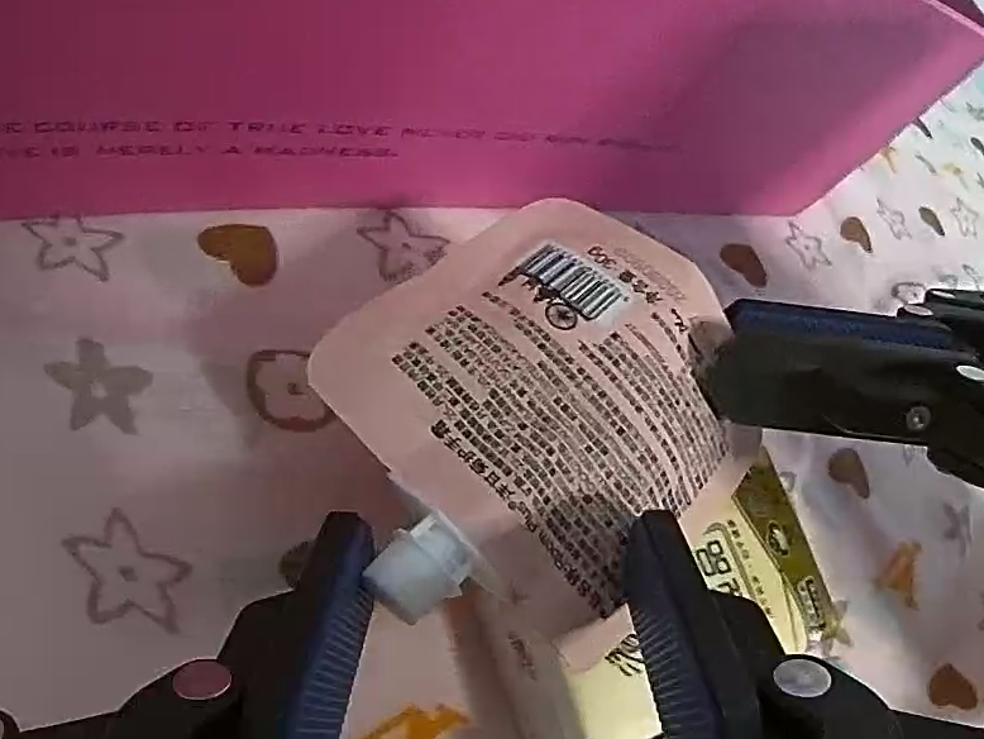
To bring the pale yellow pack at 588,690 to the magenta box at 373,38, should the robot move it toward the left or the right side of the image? left
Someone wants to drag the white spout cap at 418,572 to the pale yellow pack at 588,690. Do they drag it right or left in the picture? right
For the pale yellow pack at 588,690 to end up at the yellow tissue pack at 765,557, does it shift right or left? right
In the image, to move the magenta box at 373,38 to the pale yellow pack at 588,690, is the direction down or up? down
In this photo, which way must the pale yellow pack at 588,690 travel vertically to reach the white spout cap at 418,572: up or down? up
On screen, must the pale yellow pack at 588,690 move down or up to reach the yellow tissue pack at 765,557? up
